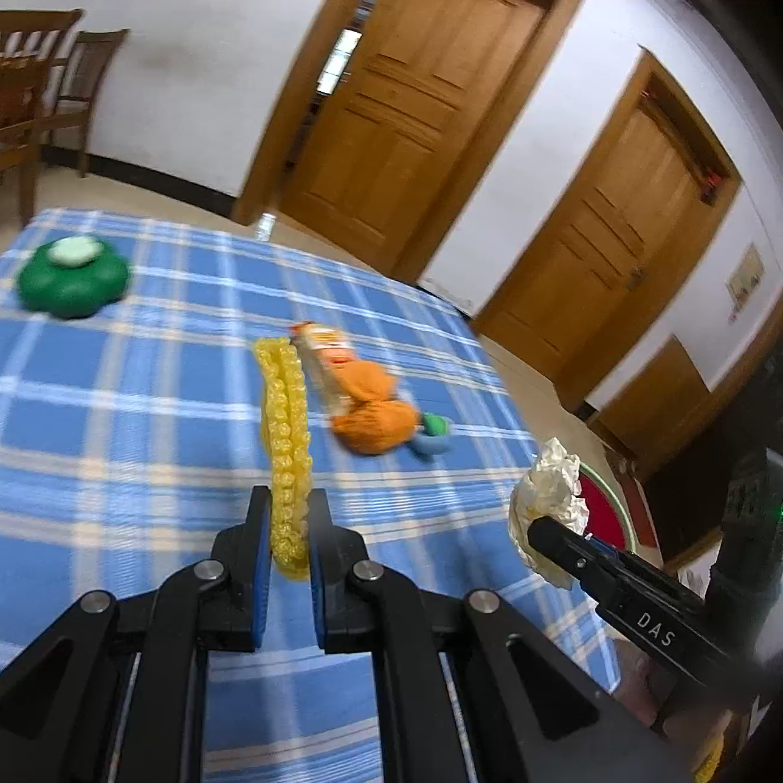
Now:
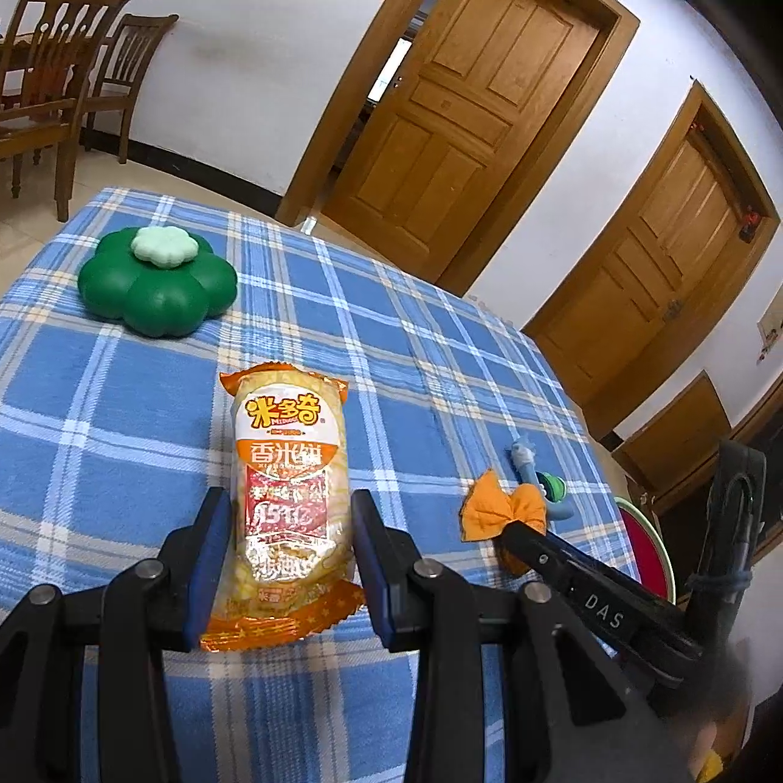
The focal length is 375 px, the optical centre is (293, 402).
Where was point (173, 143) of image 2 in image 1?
[130, 153]
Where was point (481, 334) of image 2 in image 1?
[382, 300]
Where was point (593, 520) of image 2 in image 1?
[500, 463]
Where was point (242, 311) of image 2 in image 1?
[139, 295]
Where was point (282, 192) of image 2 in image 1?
[235, 193]
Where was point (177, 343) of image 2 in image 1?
[83, 321]
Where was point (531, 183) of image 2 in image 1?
[478, 163]
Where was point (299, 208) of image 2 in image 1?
[254, 206]
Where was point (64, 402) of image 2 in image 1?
[1, 365]
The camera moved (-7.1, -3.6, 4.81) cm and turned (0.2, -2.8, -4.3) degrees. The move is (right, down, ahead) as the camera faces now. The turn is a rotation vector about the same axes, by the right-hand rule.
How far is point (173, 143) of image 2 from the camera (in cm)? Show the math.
Match in image 1: (130, 153)
Lens distortion: too large to triangulate
Estimated depth: about 154.1 cm
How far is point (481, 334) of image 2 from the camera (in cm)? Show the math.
Match in image 1: (382, 300)
Lens distortion: too large to triangulate
Estimated depth: about 36.8 cm
